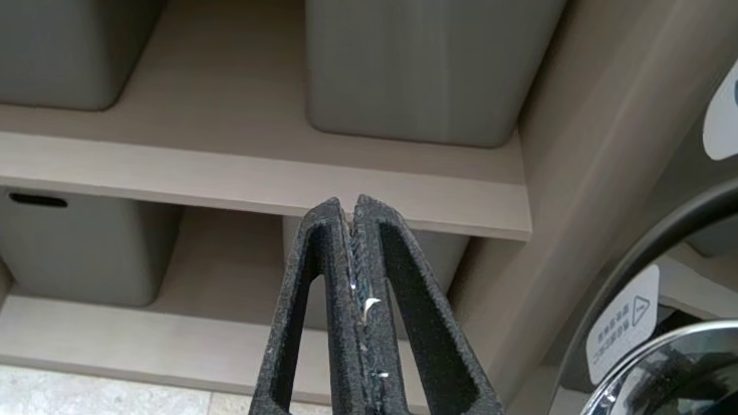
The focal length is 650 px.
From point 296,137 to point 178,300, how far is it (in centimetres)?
44.2

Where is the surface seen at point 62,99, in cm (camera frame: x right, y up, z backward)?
(-34.6, 12.1, -70.6)

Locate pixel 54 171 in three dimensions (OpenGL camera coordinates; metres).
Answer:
(-0.336, 0.039, -0.663)

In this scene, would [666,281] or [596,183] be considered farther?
[596,183]

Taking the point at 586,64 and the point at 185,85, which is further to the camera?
the point at 185,85

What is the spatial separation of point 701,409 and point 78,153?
613 mm

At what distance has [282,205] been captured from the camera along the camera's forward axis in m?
0.673

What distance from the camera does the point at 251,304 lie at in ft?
3.456

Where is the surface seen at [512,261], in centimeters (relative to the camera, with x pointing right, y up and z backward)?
(15.8, -6.2, -75.4)

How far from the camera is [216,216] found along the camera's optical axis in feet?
3.788

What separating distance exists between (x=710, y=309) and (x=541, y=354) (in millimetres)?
367

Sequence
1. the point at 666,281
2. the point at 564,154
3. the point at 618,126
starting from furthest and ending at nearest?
the point at 564,154, the point at 618,126, the point at 666,281

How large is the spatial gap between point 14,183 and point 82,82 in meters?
0.132

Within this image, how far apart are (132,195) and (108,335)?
1.339ft

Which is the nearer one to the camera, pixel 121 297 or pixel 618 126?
pixel 618 126

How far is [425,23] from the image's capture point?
0.633 meters

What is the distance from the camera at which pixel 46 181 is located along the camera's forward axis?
2.157 ft

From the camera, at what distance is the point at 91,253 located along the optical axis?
2.955 ft

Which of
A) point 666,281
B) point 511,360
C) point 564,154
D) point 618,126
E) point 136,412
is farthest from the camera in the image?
point 136,412

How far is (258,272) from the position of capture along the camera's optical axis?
1098mm

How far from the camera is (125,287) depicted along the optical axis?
96.8 cm

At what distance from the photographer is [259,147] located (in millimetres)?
723

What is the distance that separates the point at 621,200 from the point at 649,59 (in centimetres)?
13.4
